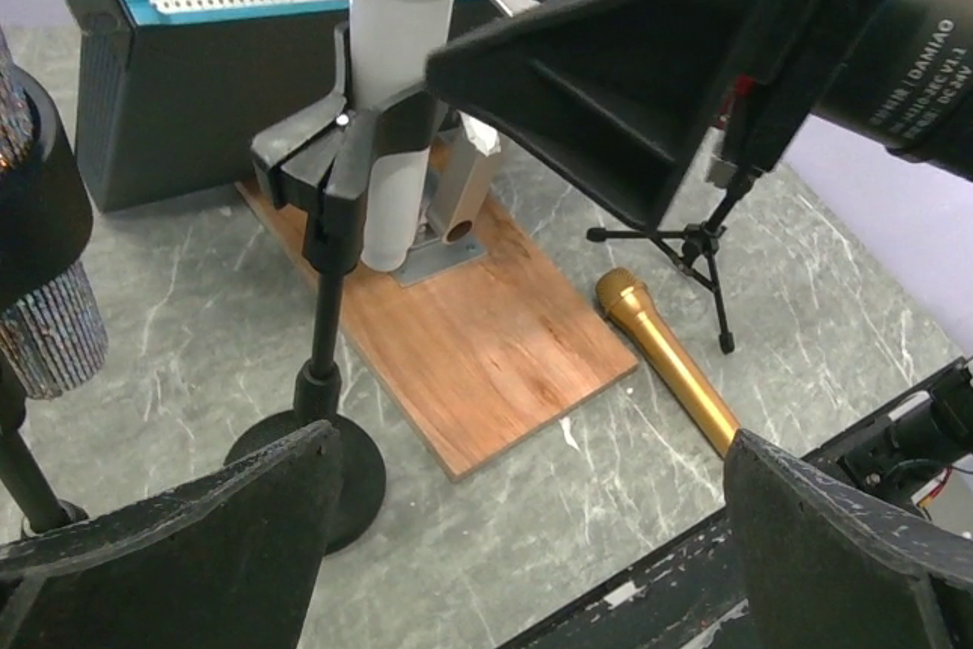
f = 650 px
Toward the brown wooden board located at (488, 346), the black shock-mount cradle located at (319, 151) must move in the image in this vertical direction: down.
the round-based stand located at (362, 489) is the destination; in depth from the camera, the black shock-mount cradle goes farther
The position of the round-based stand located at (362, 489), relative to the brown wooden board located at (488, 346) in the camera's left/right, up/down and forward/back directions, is 76 millimetres to the left, 103 millimetres down and 114 millimetres back.
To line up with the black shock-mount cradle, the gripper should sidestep left.
